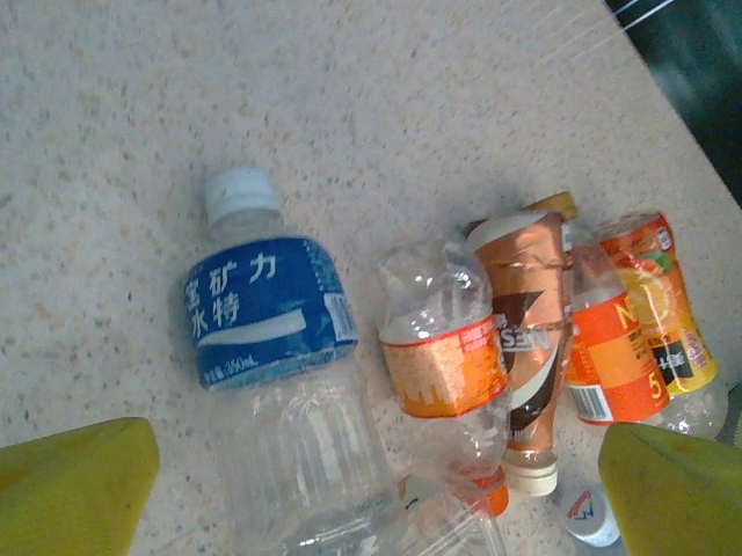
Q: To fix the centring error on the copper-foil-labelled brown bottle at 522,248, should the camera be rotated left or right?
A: right
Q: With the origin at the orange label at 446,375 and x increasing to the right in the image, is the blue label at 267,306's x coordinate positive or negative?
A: negative
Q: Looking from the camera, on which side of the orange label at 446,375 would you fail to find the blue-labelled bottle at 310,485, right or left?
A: right
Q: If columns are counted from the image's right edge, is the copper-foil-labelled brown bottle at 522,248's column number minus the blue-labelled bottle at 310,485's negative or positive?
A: negative
